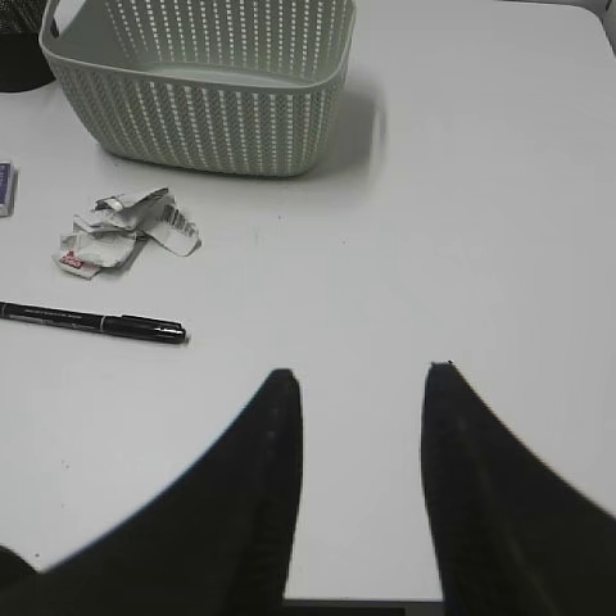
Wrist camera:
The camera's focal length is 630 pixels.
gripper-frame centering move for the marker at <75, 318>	left: 17.0 centimeters, down: 10.2 centimeters
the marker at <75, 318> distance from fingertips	31.2 centimeters
